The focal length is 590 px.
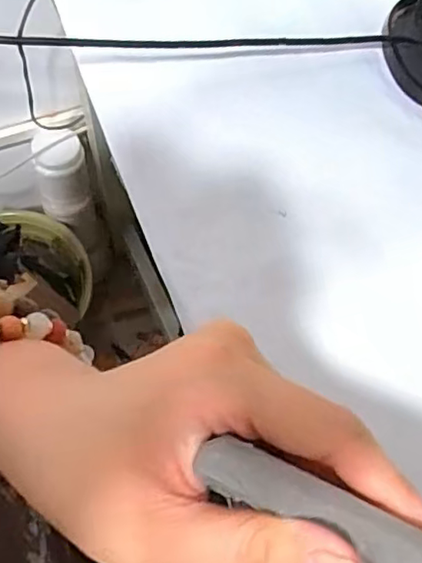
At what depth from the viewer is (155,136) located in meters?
0.52

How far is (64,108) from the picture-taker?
86.2 centimetres

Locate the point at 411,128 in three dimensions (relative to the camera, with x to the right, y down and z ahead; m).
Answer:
(0.185, -0.141, 0.531)

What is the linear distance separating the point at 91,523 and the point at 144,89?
433 mm

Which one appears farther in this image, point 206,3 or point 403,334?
point 206,3

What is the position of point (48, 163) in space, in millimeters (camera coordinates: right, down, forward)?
(-250, -182, 893)

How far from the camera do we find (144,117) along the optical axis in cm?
52.8

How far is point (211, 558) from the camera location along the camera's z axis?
169mm

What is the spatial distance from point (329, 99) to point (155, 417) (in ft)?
1.44

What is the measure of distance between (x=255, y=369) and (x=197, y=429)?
24 millimetres

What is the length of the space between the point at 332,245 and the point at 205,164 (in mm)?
129

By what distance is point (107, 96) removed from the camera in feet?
1.75

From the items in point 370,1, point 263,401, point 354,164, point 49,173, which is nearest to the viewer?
point 263,401

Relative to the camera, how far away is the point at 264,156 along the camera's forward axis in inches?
20.39

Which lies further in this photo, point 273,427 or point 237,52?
point 237,52

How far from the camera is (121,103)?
1.752ft

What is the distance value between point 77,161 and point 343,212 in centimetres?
50.6

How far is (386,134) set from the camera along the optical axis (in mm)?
525

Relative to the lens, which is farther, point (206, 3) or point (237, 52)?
point (206, 3)

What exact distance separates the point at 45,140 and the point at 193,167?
44.2 centimetres

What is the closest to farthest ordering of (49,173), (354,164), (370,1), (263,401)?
(263,401) → (354,164) → (370,1) → (49,173)

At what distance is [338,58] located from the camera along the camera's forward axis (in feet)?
1.80

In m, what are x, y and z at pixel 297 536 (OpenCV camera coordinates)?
(0.023, 0.066, 0.163)
